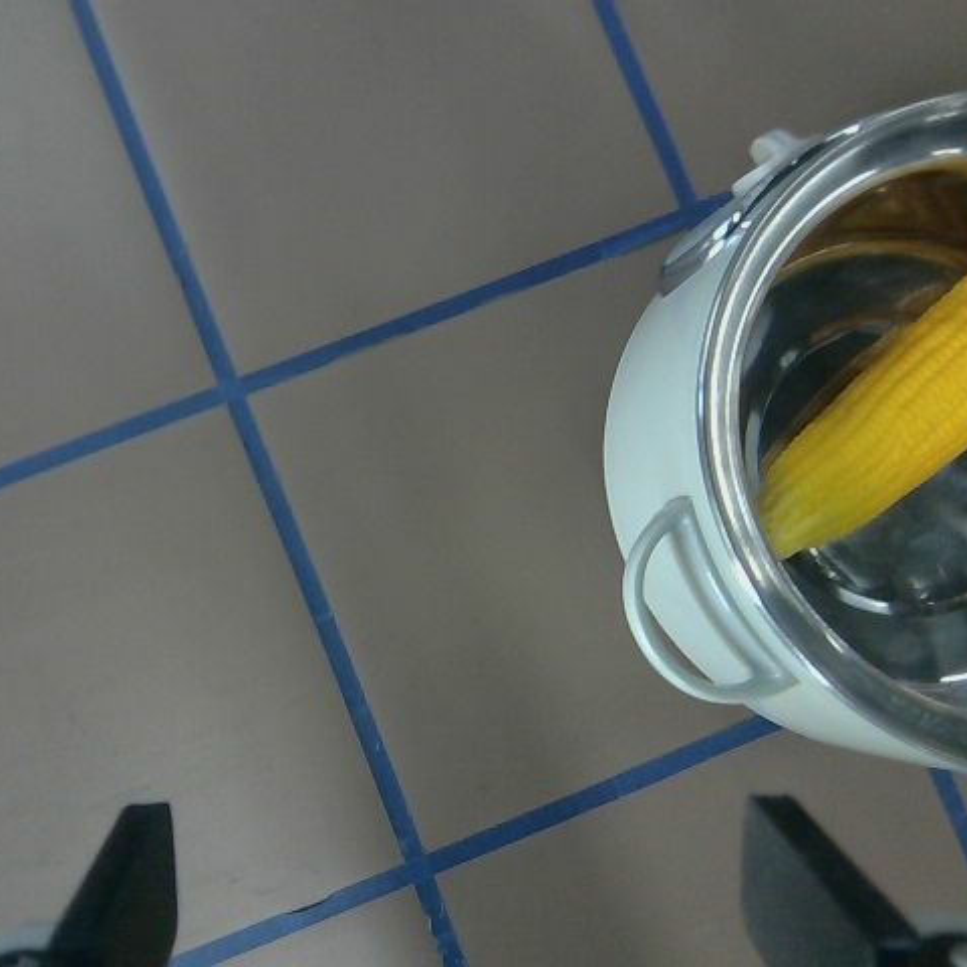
**Question:** Relative to the claw's center line in the wrist camera, how far up or down is the corn located at (939, 387)?
**Answer:** Up: 7.4 cm.

**Question:** Operator check: the corn located at (939, 387) left or right of TCP?
**Answer:** Right.

